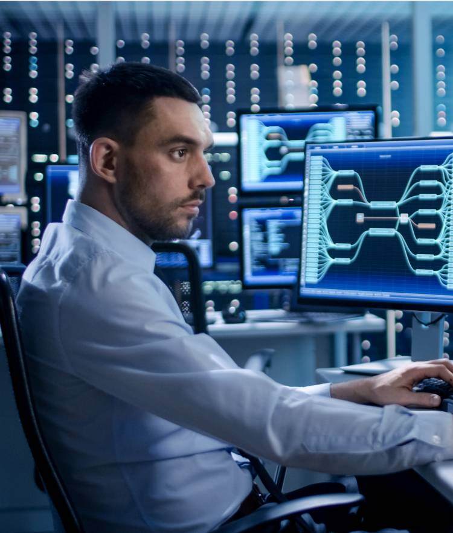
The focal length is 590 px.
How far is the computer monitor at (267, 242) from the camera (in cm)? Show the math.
Edge pixels: (270, 206), (270, 288)
Actual span ≈ 28.6 cm
Apparent span = 288 - 206 = 82 px
Distance from the camera = focal length × actual span / apparent span = 590 × 28.6 / 82 = 205.8 cm
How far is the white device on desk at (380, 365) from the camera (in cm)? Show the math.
Edge pixels: (345, 373), (411, 360)
Actual span ≈ 16.9 cm
Apparent span = √((411 - 345)² + (373 - 360)²) = 67 px
Distance from the camera = focal length × actual span / apparent span = 590 × 16.9 / 67 = 148.8 cm
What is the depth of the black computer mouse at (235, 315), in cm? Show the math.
Edge pixels: (222, 315), (246, 315)
Actual span ≈ 8.4 cm
Apparent span = 246 - 222 = 24 px
Distance from the camera = focal length × actual span / apparent span = 590 × 8.4 / 24 = 206.5 cm
